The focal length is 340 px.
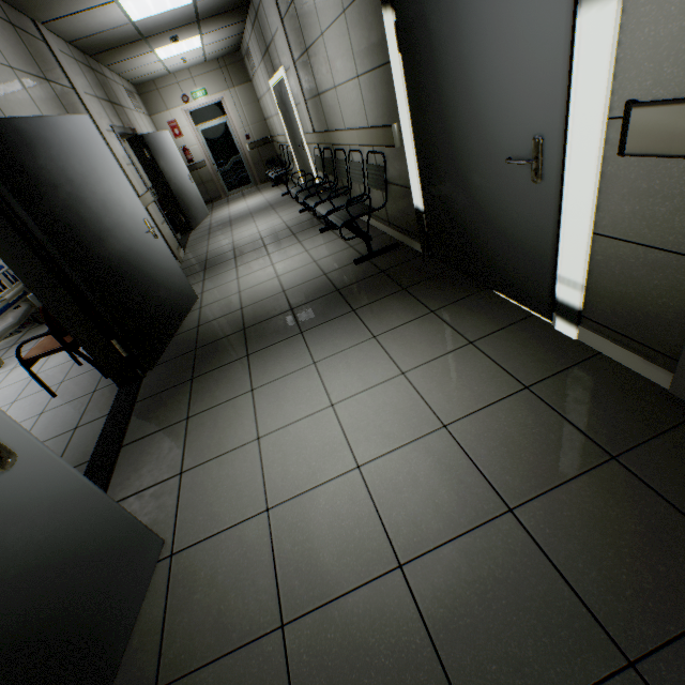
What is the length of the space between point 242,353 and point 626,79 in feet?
9.22

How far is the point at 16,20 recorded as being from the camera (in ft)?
12.3

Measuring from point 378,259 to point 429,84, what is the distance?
168cm

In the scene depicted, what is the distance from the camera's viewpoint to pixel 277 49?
5754 mm

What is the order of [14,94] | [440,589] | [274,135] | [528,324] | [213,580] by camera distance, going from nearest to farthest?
1. [440,589]
2. [213,580]
3. [528,324]
4. [14,94]
5. [274,135]

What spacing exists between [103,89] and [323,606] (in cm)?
829

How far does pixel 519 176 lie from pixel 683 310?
1.03 meters

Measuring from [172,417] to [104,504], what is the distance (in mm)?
1146

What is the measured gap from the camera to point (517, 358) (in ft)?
6.70

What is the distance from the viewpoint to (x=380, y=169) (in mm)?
3584

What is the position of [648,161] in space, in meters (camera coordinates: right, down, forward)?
(1.18, -0.70, 1.33)

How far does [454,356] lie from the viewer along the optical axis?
2205 millimetres

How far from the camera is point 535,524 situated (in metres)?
1.33

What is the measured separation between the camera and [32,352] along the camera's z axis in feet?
10.5

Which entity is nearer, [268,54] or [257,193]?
[268,54]

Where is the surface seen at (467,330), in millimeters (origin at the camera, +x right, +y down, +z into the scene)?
(867, -86, 2381)

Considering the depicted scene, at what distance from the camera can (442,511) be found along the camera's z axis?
57.9 inches

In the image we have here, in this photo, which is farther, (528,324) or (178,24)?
(178,24)

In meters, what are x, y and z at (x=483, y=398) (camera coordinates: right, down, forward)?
(0.77, 0.31, 1.88)

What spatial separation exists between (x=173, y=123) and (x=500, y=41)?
1105cm

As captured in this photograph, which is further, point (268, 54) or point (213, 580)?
point (268, 54)

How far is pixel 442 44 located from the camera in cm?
206

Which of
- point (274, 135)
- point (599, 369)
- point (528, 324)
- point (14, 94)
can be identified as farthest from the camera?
point (274, 135)
